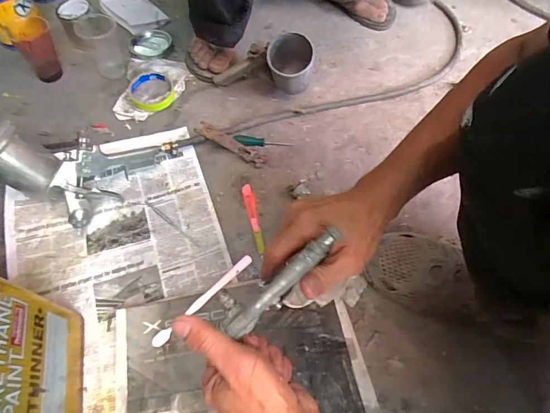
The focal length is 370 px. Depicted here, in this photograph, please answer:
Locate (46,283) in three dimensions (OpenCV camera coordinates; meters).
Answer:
(-0.347, 0.117, 0.561)

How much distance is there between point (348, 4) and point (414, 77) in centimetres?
27.0

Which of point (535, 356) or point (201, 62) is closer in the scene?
point (535, 356)

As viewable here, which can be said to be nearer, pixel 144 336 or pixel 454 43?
pixel 144 336

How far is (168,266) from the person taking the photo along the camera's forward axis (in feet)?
1.908

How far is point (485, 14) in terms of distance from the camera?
0.948 metres

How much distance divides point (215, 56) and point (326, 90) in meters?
0.251

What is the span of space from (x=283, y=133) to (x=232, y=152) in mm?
109

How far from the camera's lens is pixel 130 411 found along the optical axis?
471mm

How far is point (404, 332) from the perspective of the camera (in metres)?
0.546

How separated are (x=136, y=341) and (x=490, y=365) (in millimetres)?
504

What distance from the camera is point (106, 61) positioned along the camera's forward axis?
81.3cm

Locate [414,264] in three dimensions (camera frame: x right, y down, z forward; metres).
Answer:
(0.209, 0.088, 0.554)

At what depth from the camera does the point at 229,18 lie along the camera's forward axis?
66.6 centimetres

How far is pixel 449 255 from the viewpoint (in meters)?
0.550

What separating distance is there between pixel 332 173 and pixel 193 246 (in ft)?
0.915

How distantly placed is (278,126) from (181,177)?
0.217 metres

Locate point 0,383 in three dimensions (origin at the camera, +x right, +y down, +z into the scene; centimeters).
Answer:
(-25.7, 16.5, 34.6)

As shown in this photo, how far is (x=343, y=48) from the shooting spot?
0.882 metres

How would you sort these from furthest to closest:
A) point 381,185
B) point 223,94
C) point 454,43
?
1. point 454,43
2. point 223,94
3. point 381,185

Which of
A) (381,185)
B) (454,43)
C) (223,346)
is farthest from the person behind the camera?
(454,43)

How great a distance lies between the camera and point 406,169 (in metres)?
0.358

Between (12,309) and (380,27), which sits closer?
(12,309)
